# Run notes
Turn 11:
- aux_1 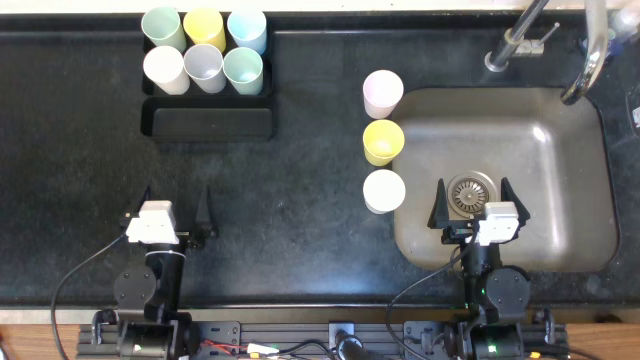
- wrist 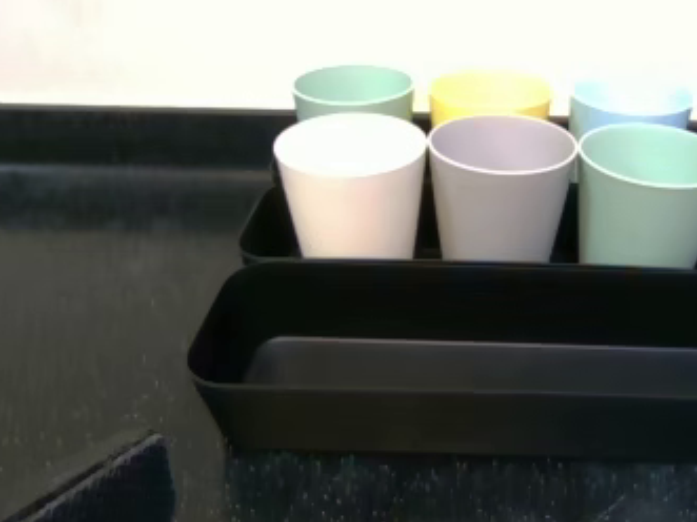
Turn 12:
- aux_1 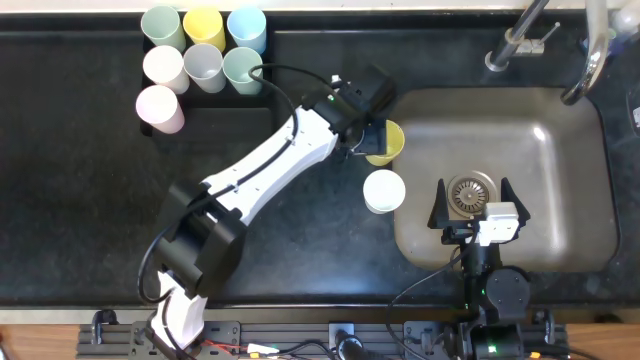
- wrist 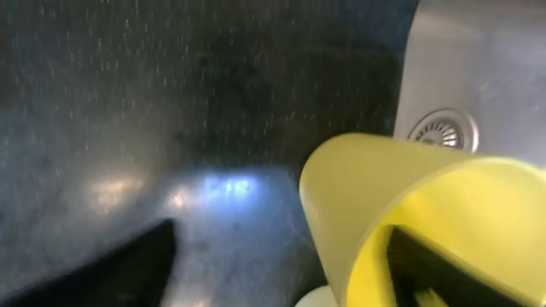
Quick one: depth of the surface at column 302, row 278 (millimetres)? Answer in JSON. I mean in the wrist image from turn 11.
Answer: {"answer_mm": 333}
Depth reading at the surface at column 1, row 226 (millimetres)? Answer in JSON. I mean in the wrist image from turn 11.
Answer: {"answer_mm": 492}
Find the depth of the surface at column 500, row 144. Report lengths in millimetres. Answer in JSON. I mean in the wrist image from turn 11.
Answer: {"answer_mm": 372}
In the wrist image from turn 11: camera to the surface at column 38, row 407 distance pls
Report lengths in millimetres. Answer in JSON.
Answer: {"answer_mm": 336}
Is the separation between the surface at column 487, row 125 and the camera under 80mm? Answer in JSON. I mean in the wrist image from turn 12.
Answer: {"answer": false}
